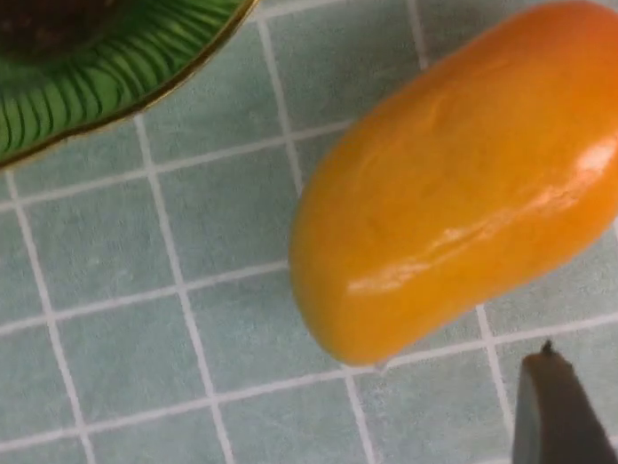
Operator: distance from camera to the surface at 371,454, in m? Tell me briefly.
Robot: Seen from the camera, the surface at 371,454 lies at a depth of 0.275 m.
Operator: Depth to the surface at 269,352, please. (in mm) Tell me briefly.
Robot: From where the picture was taken, the surface at 269,352 is about 275 mm away.
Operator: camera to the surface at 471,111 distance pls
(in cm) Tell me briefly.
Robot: Looking through the camera, the surface at 471,111 is about 21.0 cm away.
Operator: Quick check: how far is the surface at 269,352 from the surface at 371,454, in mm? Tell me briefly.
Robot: As the crow flies, the surface at 269,352 to the surface at 371,454 is 49 mm.
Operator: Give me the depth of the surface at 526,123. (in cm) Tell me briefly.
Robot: The surface at 526,123 is at a depth of 20.7 cm.
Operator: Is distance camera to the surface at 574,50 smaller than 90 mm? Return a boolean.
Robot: false
